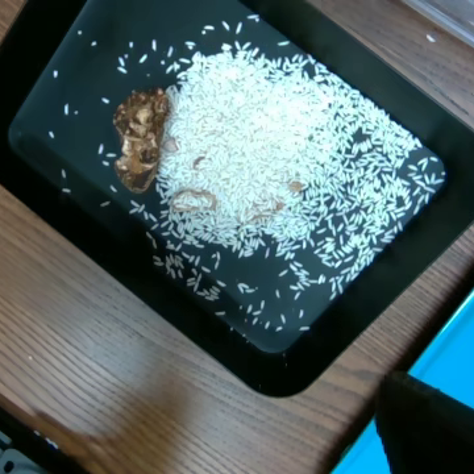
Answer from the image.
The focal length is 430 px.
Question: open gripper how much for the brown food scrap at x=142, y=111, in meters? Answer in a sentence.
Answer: The estimated width of the brown food scrap at x=142, y=111 is 0.025 m.

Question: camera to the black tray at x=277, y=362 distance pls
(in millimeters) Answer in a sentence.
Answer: The distance between the lens and the black tray at x=277, y=362 is 287 mm.

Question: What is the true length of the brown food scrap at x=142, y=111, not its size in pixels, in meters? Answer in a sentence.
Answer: At full length, the brown food scrap at x=142, y=111 measures close to 0.059 m.

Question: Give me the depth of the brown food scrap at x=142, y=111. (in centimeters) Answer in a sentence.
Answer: Seen from the camera, the brown food scrap at x=142, y=111 lies at a depth of 25.3 cm.

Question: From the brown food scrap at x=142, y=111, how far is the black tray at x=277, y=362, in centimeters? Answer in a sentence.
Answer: The distance from the brown food scrap at x=142, y=111 to the black tray at x=277, y=362 is 18.5 cm.

